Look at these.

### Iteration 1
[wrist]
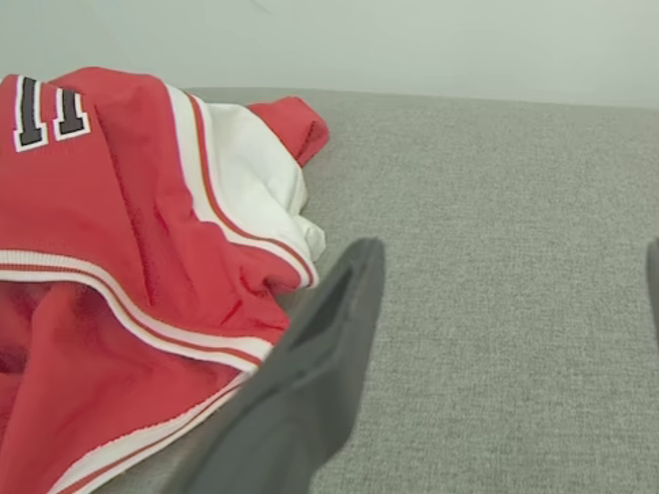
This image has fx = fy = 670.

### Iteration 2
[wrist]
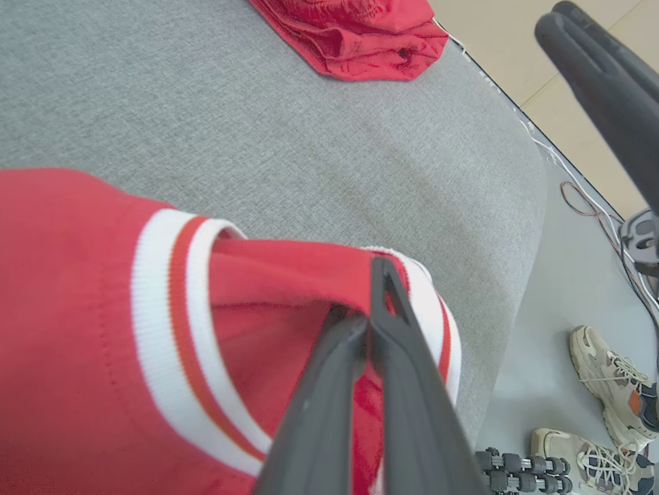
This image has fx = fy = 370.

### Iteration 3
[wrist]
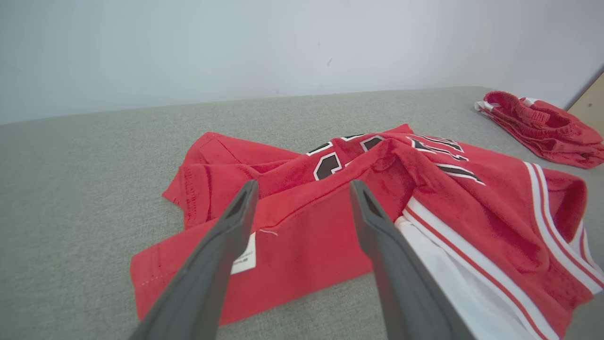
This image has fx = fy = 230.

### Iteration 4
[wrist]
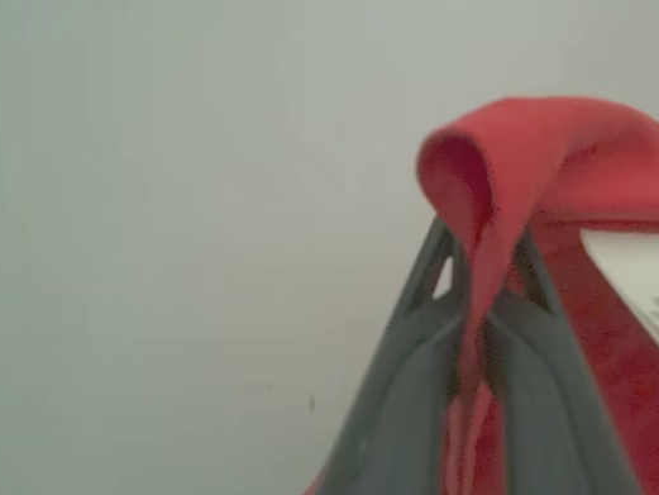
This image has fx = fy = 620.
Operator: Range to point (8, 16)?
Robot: 28.5 centimetres.
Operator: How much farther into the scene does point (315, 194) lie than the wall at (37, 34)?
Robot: 6.2 centimetres.
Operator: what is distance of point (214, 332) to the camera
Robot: 36.5 centimetres.
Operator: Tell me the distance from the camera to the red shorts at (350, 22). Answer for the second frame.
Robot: 23.1 centimetres.
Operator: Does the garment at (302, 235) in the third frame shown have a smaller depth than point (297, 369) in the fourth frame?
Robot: Yes.
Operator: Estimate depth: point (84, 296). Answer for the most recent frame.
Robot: 34.3 centimetres.
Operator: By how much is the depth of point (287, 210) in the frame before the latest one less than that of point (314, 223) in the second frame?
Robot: 3.5 centimetres.
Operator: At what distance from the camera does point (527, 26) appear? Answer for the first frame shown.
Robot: 57.0 centimetres.
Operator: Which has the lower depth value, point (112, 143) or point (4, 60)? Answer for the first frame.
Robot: Point (112, 143).
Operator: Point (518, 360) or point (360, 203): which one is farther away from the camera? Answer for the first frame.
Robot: Point (360, 203).
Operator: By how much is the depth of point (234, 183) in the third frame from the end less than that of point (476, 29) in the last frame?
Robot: 15.4 centimetres.
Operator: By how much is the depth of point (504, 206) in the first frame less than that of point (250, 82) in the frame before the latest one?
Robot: 16.2 centimetres.
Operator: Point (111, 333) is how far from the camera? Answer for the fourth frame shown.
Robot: 35.2 centimetres.
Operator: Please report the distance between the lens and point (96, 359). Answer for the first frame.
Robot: 26.3 centimetres.
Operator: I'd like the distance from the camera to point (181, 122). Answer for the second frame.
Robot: 17.8 centimetres.
